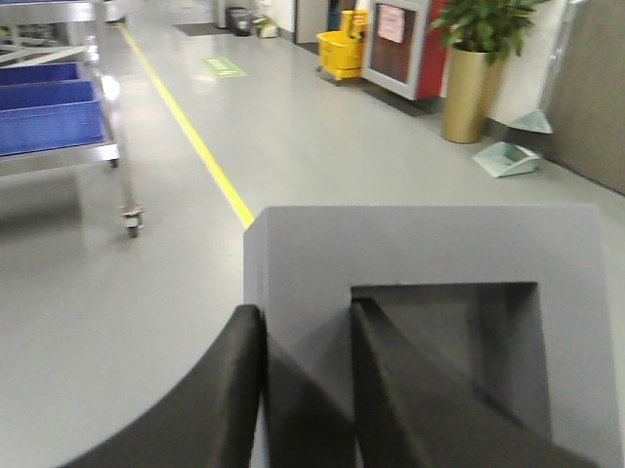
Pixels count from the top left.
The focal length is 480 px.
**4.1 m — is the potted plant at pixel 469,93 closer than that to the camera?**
Yes.

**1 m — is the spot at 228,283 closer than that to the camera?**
No.

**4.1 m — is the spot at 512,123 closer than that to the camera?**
Yes.

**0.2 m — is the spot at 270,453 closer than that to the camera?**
Yes.

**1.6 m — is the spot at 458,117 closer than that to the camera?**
No.

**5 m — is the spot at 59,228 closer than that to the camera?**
Yes.

